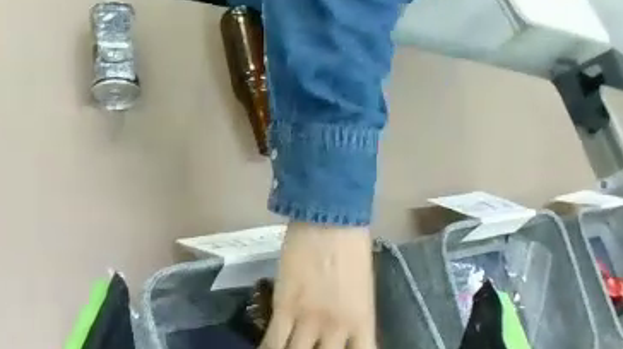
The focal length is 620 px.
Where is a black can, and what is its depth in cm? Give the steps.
Pixel: (112, 53)
Endpoints: (115, 2), (115, 110)
Size in the image = 110 - 2 = 108 px
True size: about 11.8 cm
Distance from the camera = focal length * true size / size in the image = 620 * 11.8 / 108 = 67.7 cm
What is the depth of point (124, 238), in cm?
58.7
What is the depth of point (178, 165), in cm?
67.5
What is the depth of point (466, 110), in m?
1.01
